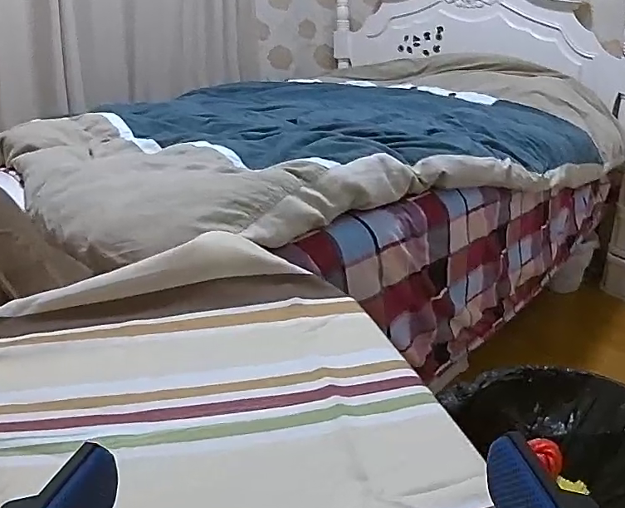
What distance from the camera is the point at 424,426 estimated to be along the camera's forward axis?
0.988ft

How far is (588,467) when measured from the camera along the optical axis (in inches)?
16.49

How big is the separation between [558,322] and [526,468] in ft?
5.592

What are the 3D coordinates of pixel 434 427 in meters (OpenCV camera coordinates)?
(0.078, 0.108, 0.301)

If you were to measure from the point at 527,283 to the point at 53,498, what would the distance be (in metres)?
1.277

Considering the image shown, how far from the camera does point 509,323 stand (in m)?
1.578

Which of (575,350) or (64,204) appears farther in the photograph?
(575,350)

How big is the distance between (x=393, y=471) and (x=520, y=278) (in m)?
0.992

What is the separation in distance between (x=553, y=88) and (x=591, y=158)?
45.4 centimetres

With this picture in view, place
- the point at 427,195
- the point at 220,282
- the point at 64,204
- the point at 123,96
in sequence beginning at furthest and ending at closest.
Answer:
the point at 123,96
the point at 427,195
the point at 64,204
the point at 220,282

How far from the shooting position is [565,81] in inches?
67.38

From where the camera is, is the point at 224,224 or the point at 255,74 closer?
the point at 224,224

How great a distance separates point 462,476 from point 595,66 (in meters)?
2.095

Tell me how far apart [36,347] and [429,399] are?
0.319 metres

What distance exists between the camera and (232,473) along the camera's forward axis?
26.9cm

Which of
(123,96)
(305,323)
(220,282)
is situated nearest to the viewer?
(305,323)

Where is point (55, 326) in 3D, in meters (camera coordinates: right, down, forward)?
(-0.229, 0.060, 0.410)

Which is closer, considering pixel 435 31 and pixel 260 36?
pixel 435 31

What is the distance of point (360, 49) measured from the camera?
2.611 metres

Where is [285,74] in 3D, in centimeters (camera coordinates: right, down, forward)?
(-14.5, -102.7, 278.8)

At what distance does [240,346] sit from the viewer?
387 millimetres

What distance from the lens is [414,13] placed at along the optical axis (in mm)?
2322

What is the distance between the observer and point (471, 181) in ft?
2.777
